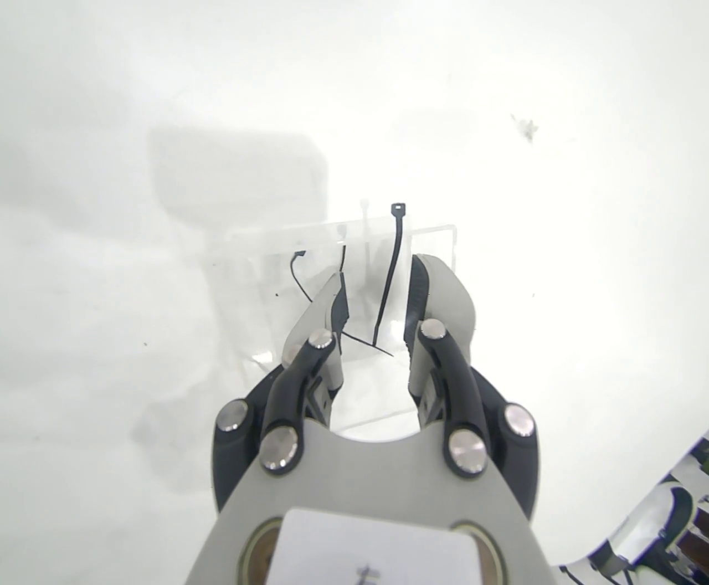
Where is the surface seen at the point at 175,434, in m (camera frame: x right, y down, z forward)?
(-0.116, 0.093, 0.143)

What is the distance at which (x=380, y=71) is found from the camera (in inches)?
4.40

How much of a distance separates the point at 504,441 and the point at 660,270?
0.245 meters

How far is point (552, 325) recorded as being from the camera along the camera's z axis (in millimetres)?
190

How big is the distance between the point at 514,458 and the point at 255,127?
147mm

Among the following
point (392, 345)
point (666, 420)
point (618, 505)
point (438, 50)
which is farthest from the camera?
point (618, 505)

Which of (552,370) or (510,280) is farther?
(552,370)

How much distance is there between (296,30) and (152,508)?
10.87 inches

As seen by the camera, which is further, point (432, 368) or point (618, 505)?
point (618, 505)

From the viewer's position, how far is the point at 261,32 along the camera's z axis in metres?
0.098

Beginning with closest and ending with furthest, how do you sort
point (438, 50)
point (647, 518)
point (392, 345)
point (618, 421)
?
point (438, 50) → point (392, 345) → point (618, 421) → point (647, 518)

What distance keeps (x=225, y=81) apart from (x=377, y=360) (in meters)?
0.161

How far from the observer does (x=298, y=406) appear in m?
0.065

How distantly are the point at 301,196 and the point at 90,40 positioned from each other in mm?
88

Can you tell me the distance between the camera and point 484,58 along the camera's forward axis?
120 millimetres

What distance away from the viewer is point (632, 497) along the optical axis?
333 mm

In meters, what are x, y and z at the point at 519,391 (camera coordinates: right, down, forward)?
(0.120, 0.098, 0.205)

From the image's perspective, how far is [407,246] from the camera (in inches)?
5.56

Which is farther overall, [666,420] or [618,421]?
[666,420]

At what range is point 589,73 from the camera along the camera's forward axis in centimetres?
13.4

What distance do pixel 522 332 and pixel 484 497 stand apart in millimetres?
157

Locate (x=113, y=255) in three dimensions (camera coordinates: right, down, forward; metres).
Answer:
(-0.116, -0.008, 0.109)

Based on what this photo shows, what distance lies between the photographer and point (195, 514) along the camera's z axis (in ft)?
0.541
